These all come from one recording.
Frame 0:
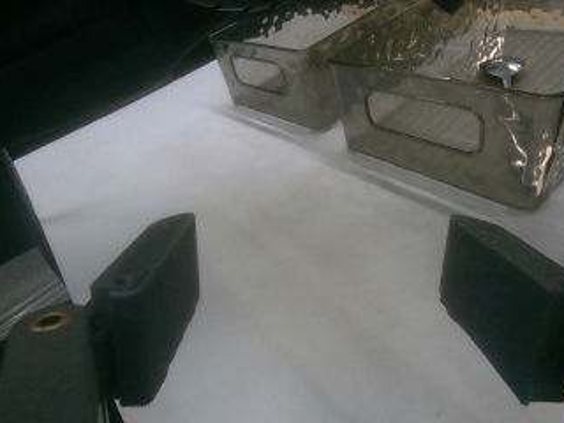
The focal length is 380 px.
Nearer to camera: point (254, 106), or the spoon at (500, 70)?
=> spoon at (500, 70)
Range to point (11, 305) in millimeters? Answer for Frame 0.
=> 1256
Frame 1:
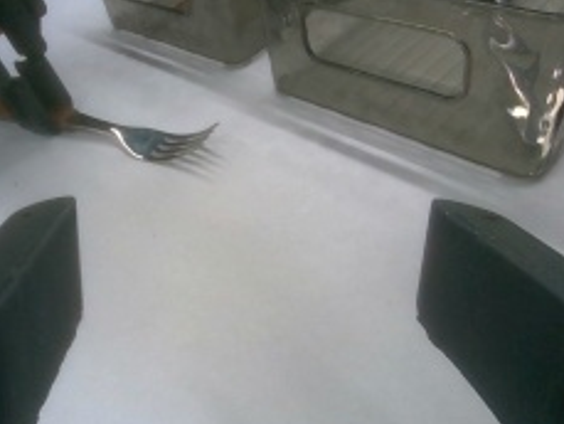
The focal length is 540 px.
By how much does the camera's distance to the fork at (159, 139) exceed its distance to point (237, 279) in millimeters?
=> 73
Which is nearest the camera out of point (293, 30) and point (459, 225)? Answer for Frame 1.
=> point (459, 225)
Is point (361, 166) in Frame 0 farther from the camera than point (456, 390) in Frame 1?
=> Yes.
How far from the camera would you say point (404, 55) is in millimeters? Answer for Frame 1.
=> 321
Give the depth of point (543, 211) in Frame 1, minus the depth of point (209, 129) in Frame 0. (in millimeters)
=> -179
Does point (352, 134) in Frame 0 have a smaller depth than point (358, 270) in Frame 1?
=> No.
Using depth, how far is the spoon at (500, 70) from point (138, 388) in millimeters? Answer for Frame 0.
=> 379
